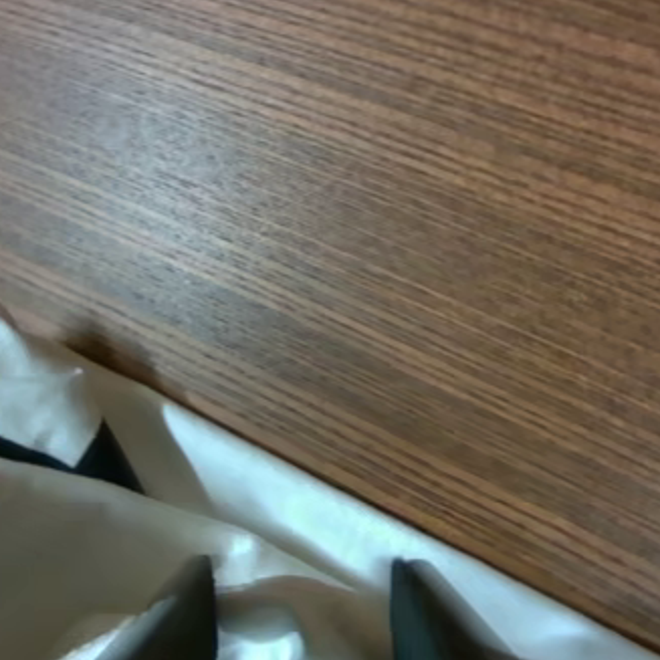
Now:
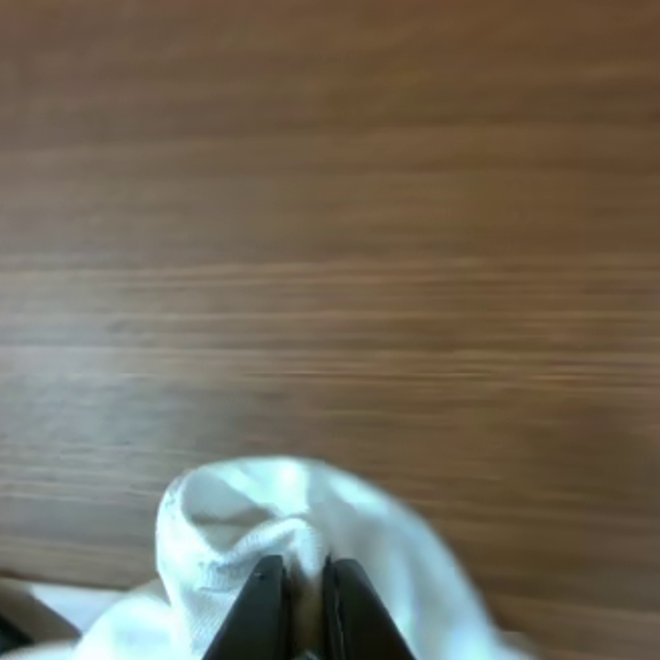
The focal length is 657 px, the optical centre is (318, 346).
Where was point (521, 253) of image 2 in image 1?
out of view
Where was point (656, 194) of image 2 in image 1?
out of view
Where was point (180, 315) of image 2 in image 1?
[519, 99]
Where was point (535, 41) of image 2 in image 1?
out of view
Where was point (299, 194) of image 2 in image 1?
out of view
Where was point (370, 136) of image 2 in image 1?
out of view
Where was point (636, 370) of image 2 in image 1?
out of view
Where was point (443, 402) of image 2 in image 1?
out of view
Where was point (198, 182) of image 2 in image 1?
out of view
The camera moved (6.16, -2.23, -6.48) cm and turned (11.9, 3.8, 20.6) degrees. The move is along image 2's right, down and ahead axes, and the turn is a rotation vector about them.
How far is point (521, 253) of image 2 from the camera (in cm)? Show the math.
Match in image 1: out of view, so can't triangulate
Estimated depth: about 18.6 cm
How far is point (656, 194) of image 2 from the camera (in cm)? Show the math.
Match in image 1: out of view, so can't triangulate
Estimated depth: about 17.8 cm
